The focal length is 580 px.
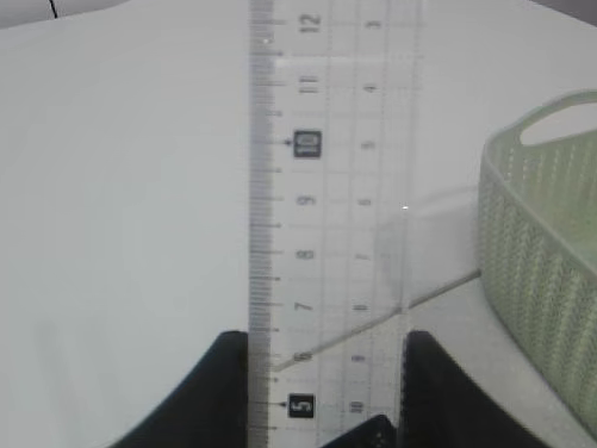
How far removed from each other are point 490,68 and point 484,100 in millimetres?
68

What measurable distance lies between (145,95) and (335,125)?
1.520 ft

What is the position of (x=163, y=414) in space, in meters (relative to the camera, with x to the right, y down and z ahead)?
(-0.020, 0.028, 0.087)

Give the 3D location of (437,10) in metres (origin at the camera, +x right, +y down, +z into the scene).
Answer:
(0.163, -0.250, 0.683)

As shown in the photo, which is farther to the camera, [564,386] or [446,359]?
[564,386]

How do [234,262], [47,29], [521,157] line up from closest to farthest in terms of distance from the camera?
1. [521,157]
2. [234,262]
3. [47,29]

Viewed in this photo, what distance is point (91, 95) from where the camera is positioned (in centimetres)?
53.7

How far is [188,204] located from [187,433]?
1.103ft

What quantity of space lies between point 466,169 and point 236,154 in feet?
0.577

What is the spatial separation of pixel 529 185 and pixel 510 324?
82mm

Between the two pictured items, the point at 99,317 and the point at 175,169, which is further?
the point at 175,169

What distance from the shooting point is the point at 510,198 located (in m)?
0.256

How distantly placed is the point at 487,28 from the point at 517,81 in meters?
0.127

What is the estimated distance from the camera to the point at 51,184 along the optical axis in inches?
17.05

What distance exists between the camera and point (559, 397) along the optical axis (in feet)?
0.923

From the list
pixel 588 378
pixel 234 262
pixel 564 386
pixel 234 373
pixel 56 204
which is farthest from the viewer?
pixel 56 204

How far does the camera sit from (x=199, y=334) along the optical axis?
0.321 m

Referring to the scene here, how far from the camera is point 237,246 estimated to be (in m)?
0.375

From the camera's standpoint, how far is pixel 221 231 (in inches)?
15.22

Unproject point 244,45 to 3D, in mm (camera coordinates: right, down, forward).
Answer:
(-56, -188, 618)

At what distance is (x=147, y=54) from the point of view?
60.5 cm

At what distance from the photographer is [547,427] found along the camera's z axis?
27.0 centimetres

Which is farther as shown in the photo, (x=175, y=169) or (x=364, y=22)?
(x=175, y=169)
